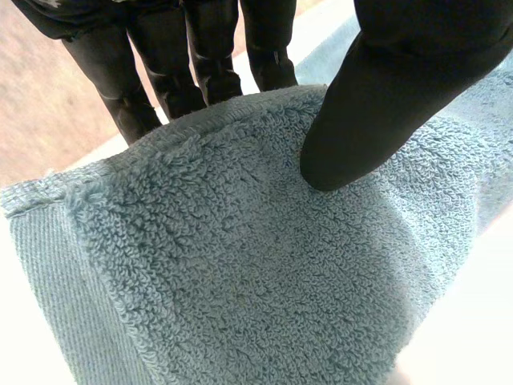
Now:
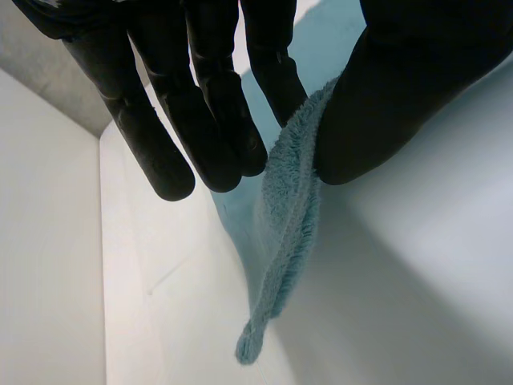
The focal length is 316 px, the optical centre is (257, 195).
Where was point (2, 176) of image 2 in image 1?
out of view
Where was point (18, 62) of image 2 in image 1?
out of view
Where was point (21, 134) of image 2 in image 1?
out of view
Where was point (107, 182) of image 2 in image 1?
out of view
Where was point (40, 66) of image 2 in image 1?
out of view
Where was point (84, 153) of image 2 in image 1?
out of view
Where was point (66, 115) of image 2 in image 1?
out of view
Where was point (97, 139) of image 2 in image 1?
out of view
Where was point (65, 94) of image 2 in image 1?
out of view
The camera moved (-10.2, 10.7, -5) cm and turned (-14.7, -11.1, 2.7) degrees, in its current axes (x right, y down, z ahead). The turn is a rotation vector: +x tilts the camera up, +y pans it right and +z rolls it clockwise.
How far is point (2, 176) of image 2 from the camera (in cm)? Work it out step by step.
Match in image 1: out of view, so can't triangulate
Estimated depth ≈ 41.2 cm
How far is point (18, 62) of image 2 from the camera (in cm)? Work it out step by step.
Match in image 1: out of view, so can't triangulate
Estimated depth ≈ 60.4 cm
